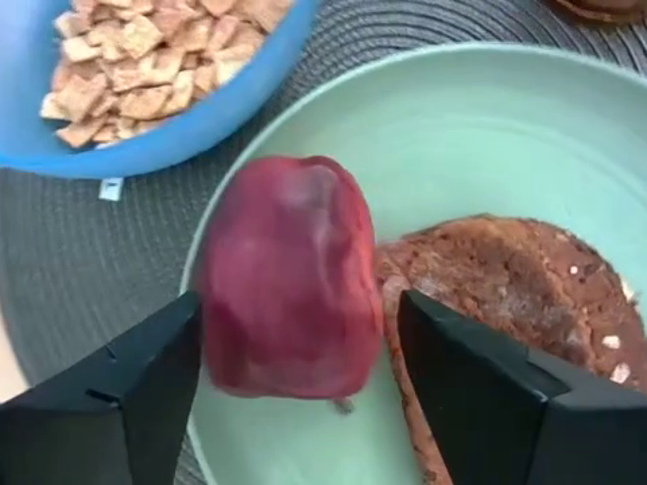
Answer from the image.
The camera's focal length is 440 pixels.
Give the lateral move that would center the gripper on the red apple located at <286, 291>. (Unit: inches) Leave out the unit. Positive means right. -0.2
In the tool frame, where vertically is the red apple located at <286, 291> compared with the gripper's line of pointing? (Unit: inches) Leave out the unit. Use signs: + is down. -0.1
Along the viewing direction, how far away is the red apple located at <286, 291>? (Unit: inches) Leave out the unit. 4.7
